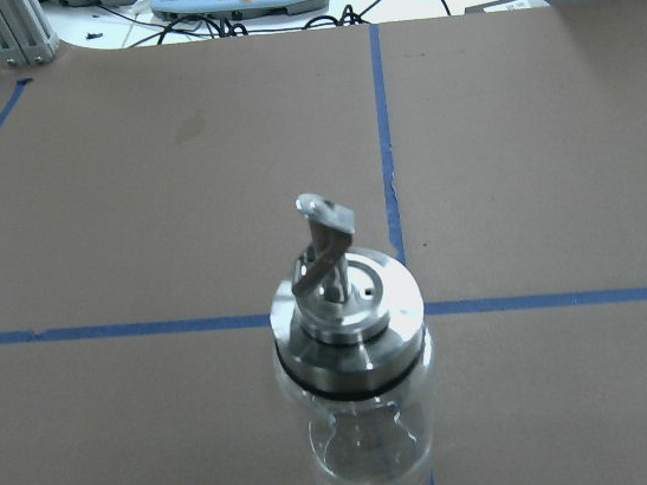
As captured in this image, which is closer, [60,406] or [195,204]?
[60,406]

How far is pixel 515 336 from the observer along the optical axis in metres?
0.35

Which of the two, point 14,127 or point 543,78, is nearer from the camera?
point 543,78

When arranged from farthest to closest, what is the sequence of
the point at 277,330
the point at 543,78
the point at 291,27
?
the point at 291,27 > the point at 543,78 > the point at 277,330

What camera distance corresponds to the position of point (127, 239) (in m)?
0.45

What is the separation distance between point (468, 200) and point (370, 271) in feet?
0.91

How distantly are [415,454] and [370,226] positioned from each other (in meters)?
0.23

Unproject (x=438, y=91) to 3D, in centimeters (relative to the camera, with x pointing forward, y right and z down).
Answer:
(53.8, 11.3, -14.9)

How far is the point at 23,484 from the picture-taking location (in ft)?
1.06

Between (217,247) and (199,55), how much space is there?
0.994 feet

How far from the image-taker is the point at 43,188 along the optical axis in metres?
0.50

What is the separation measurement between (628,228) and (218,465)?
329 millimetres

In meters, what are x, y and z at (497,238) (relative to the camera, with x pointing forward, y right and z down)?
(0.407, 0.130, -0.003)

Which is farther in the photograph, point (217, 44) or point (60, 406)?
point (217, 44)

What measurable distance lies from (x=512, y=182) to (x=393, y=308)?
0.31m

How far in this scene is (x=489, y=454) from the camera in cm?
30.4

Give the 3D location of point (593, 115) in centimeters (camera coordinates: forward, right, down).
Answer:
(48.9, 24.4, -11.5)

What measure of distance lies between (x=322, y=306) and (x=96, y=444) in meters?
0.24

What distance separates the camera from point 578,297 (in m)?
0.37

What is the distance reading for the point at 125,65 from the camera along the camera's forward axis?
635 millimetres

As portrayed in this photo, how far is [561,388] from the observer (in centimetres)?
32.5

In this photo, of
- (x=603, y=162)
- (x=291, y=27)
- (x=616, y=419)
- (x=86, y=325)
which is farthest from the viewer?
(x=291, y=27)

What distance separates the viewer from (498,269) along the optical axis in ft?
1.28
